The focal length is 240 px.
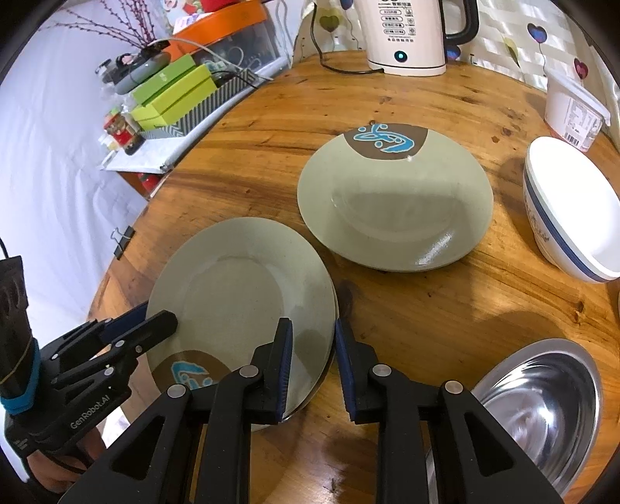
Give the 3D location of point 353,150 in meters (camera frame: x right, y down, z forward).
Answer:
(0.039, -0.099, 0.191)

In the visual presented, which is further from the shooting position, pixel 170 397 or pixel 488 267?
pixel 488 267

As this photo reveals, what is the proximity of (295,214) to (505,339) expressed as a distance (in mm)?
184

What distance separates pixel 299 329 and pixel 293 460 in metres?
0.09

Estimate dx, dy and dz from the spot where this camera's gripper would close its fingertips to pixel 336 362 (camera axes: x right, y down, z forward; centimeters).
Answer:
(1.5, 2.4, 0.7)

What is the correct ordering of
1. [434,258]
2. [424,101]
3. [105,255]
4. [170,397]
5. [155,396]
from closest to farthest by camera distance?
1. [170,397]
2. [434,258]
3. [155,396]
4. [424,101]
5. [105,255]

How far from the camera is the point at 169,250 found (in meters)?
0.23

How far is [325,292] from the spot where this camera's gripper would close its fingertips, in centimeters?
2.2

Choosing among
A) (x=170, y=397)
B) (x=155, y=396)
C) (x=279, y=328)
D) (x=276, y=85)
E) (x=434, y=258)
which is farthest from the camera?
(x=276, y=85)

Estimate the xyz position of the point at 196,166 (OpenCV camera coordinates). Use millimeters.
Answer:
(-160, -137, 291)

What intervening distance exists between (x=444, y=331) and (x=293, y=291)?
96mm

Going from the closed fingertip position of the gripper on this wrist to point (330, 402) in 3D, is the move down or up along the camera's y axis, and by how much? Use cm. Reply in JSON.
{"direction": "down", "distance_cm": 4.7}

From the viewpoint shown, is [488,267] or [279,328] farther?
[488,267]

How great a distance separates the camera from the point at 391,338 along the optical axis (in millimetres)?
133

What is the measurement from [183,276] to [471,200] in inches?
8.93

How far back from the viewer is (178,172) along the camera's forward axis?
0.999ft

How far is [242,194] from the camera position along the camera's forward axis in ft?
0.75

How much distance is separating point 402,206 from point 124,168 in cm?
70.2

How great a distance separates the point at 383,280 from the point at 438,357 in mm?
62

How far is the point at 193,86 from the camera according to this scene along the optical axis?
0.35 meters

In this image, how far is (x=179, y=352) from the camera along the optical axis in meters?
0.15

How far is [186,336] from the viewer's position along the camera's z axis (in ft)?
0.51

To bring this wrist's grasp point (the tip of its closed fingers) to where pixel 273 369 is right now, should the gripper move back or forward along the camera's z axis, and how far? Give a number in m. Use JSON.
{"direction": "back", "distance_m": 0.049}

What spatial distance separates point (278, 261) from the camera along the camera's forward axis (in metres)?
0.15

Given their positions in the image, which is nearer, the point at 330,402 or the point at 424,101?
the point at 330,402

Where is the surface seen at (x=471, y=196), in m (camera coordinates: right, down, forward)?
(0.117, -0.049, 0.139)

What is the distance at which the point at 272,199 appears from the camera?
211 mm
